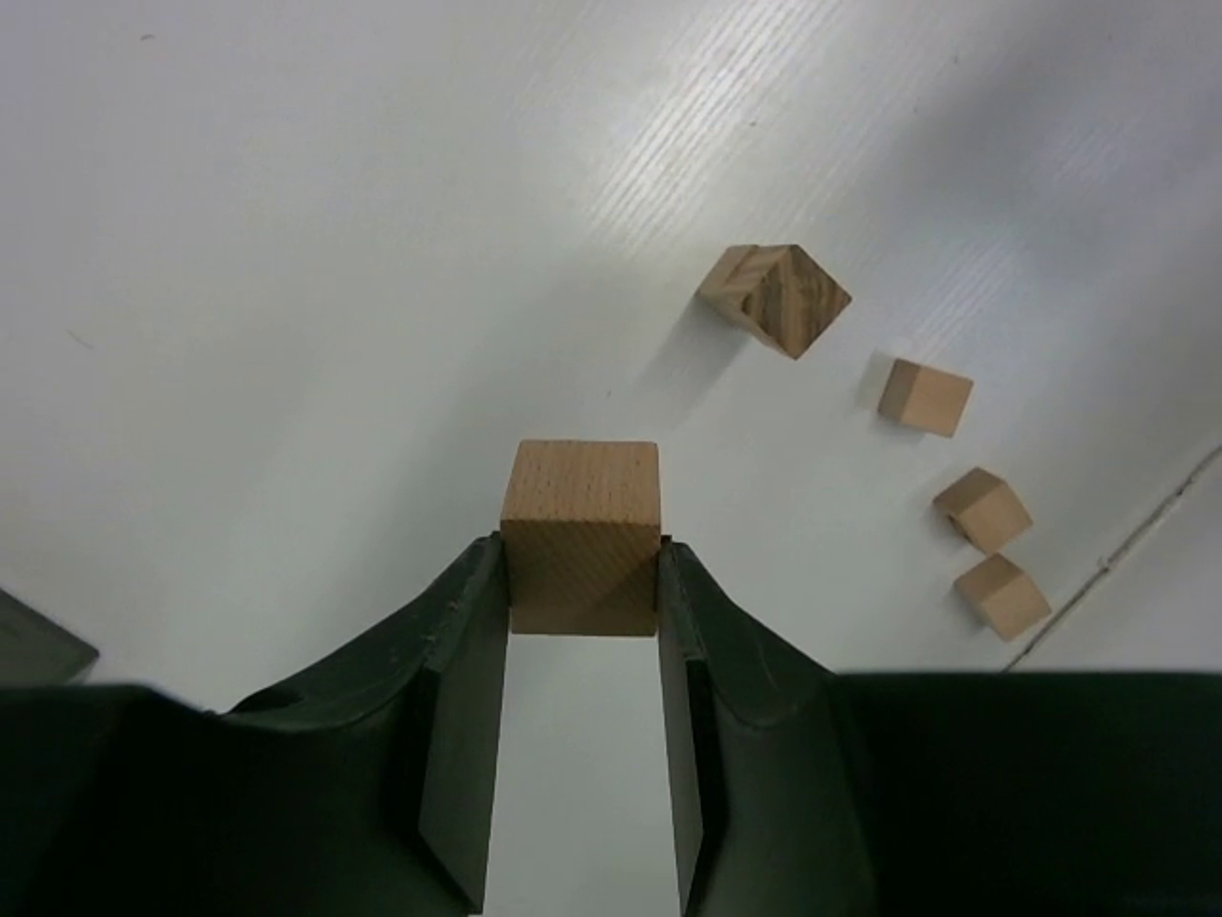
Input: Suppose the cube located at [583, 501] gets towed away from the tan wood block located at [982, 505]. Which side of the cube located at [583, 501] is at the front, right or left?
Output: left
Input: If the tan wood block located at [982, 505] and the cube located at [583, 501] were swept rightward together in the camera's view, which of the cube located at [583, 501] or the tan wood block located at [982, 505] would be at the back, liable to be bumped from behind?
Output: the cube
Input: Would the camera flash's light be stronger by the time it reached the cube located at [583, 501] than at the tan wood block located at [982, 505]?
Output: yes
